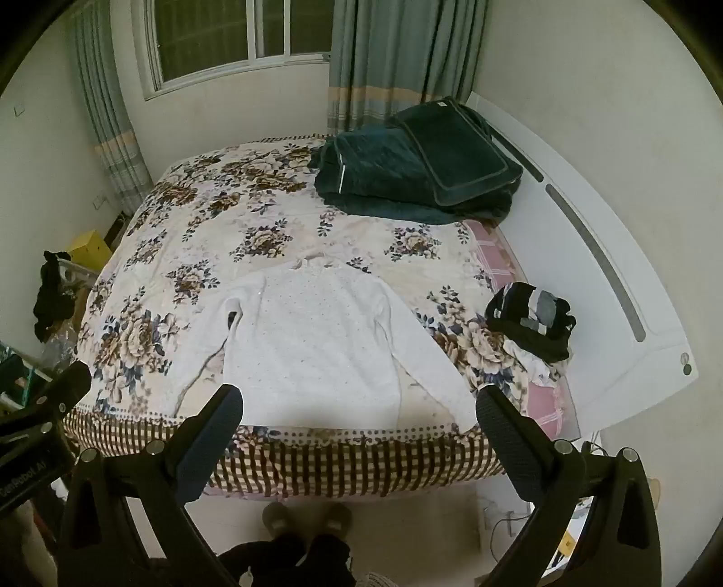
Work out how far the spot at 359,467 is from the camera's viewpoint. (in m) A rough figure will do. The depth is 0.55 meters.
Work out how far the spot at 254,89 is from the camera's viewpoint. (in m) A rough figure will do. The depth is 1.20 meters.
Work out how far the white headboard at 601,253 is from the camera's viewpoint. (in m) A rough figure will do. The depth is 0.60 meters.
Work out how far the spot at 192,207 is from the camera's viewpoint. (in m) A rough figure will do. The depth is 1.01 meters.
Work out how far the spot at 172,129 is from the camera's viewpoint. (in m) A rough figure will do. The depth is 1.28 meters.
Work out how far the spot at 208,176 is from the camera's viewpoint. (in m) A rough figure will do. The depth is 1.14 meters.
